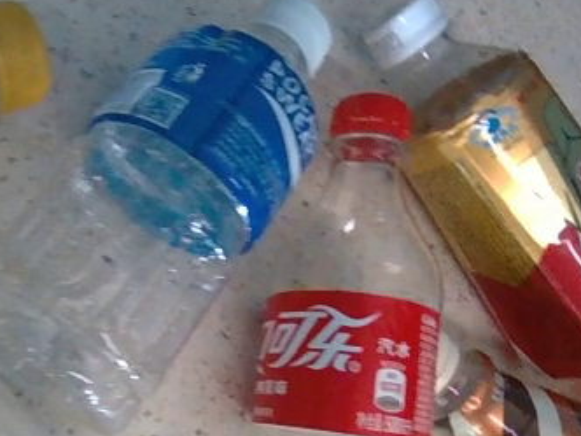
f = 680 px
- the spot at (410,373) or the spot at (244,396) nearer to camera
A. the spot at (244,396)
B. the spot at (410,373)
- B
- distance camera the spot at (189,200)
A. 0.19 m
B. 0.10 m
- A
- How far into the scene is the spot at (88,18), counting from the camera?
A. 0.45 m
B. 0.84 m
C. 0.25 m
D. 0.13 m
- C
- Tell me how far into the scene the spot at (566,195) sits, measured from the camera.
A. 0.28 m
B. 0.19 m
C. 0.13 m
D. 0.09 m
- A
